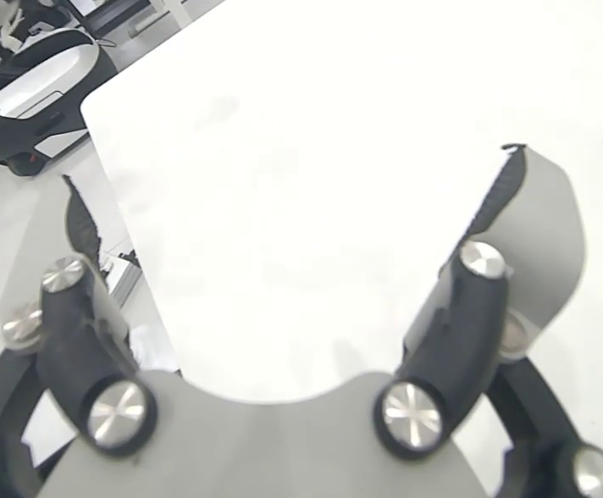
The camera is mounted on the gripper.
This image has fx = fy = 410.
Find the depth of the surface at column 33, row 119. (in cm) About 150.0 centimetres
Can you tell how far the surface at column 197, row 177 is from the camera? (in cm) About 40.8 centimetres
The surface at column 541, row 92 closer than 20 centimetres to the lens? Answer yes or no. No
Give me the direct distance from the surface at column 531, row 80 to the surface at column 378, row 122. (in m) About 0.137 metres
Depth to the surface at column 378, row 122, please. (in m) About 0.363 metres
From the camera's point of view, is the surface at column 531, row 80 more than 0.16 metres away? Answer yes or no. Yes
